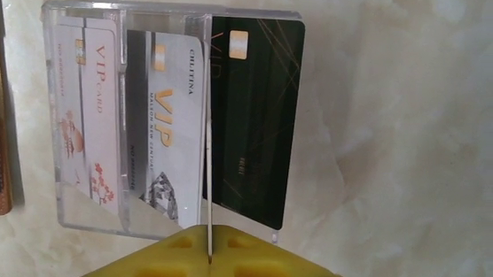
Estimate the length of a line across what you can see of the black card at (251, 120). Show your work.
Real size ≈ 8.4 cm
Opposite edges: (245, 216), (259, 18)
Size in the image = √((259 - 245)² + (216 - 18)²) = 198 px
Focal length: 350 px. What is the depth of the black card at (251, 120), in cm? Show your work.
Depth = focal length × real size / size in the image = 350 × 8.4 / 198 = 14.8 cm
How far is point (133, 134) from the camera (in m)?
0.176
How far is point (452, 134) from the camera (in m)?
0.209
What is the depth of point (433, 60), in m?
0.196
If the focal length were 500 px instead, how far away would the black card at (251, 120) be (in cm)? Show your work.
Depth = focal length × real size / size in the image = 500 × 8.4 / 198 = 21.2 cm
